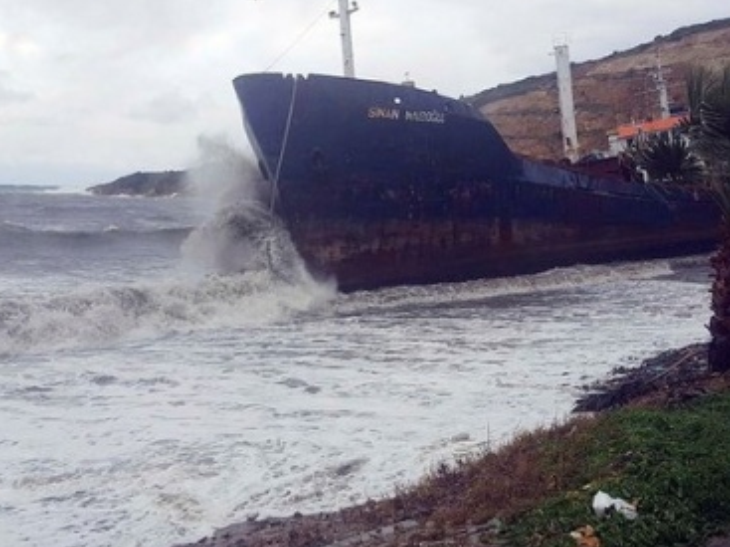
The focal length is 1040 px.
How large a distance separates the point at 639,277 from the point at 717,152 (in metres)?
16.0

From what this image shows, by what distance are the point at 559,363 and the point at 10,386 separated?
6.08 metres

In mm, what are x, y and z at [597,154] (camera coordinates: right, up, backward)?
(7018, 3602, -30890)

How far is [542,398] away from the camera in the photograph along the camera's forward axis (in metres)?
9.93

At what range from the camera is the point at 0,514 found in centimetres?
714

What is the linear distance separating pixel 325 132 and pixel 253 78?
1673mm

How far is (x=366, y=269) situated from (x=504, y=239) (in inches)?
145

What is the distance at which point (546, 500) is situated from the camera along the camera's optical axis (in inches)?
215

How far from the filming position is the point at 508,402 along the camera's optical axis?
32.3 feet

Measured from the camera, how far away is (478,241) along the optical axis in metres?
22.1

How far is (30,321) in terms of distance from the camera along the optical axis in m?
15.0

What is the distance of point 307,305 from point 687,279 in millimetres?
9158

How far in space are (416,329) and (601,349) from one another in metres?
3.69

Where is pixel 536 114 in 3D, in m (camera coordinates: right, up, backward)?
(12.50, 11.64, -75.10)

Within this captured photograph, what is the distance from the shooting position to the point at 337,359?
13.0 m

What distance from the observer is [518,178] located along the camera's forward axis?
896 inches

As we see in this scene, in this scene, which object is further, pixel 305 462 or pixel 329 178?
pixel 329 178

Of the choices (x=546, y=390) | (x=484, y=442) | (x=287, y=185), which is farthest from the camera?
(x=287, y=185)

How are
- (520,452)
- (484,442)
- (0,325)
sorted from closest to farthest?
(520,452) → (484,442) → (0,325)

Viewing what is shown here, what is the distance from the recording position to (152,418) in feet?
31.8

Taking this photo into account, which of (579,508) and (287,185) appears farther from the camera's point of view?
(287,185)

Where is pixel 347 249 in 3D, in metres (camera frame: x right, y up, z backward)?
(-0.34, 0.47, -20.38)

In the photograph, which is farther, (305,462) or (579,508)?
(305,462)
